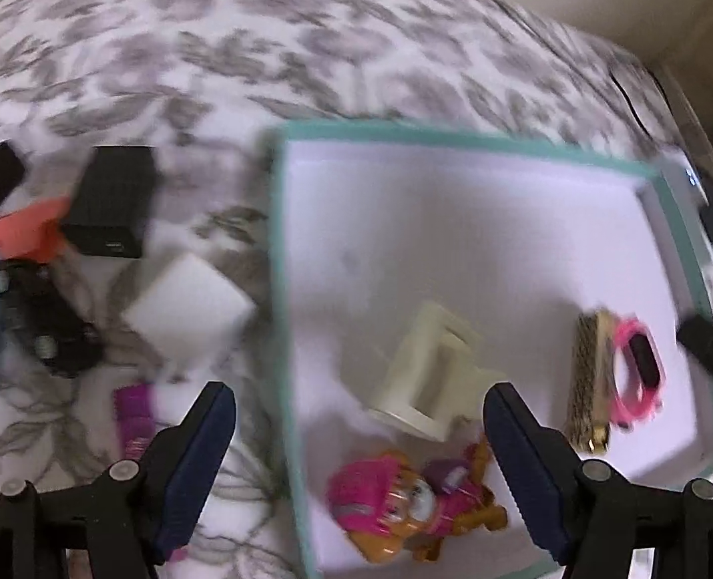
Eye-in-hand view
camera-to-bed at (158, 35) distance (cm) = 23.7
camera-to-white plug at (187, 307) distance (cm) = 15.7
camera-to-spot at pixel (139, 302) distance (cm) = 15.3
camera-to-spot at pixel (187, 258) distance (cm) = 16.4
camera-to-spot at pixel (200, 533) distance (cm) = 14.7
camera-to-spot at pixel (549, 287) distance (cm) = 22.2
